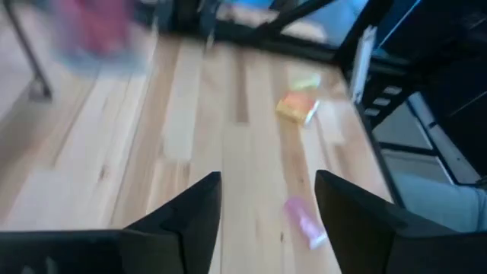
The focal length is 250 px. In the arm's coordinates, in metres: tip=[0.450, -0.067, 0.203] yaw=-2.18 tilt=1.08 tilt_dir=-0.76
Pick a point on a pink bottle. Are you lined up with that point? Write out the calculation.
Pink bottle: pixel (312, 228)
Spot straight below the gripper: below the image
Offset right in the image ≈ 0.134 m
Offset up in the image ≈ 0.065 m
Image right, in the arm's axes = (cos(yaw), sin(yaw)) = (cos(-2.18), sin(-2.18)) = (-0.572, -0.820)
Image up, in the arm's axes = (-sin(yaw), cos(yaw)) = (0.820, -0.572)
Move = offset right × image right + offset up × image up = 0.134 × (-0.572, -0.820) + 0.065 × (0.820, -0.572) = (-0.023, -0.147) m
Goal = tip + move = (0.450, -0.067) + (-0.023, -0.147) = (0.427, -0.214) m
Distance to move = √((-0.023)² + (-0.147)²) = 0.149 m
Lined up (within 0.02 m)? 0.149 ≥ 0.02, so no
